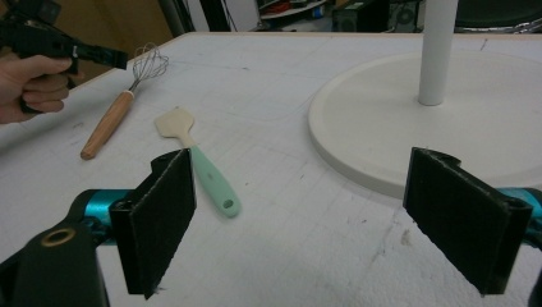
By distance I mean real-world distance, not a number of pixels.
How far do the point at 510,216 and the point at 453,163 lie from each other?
25 mm

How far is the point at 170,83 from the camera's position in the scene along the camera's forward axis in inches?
17.37

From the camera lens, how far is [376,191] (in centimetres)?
18.9

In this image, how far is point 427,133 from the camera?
0.669 ft

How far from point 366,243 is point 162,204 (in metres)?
0.128

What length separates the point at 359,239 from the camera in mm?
165

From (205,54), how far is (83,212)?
49.9 centimetres

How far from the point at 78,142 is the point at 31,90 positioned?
0.296ft

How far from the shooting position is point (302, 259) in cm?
16.4

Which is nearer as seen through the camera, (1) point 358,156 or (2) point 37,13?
(1) point 358,156

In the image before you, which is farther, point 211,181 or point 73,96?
point 73,96

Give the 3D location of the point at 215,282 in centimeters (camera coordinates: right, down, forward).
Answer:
(-3.3, 7.7, 16.5)

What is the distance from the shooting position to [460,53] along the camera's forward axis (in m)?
0.284

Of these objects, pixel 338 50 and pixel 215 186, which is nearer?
pixel 215 186

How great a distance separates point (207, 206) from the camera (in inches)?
8.43

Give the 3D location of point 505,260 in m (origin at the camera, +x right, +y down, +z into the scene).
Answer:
(0.054, 0.025, 0.064)

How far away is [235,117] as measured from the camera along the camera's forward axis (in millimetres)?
310

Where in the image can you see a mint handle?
[197, 159]
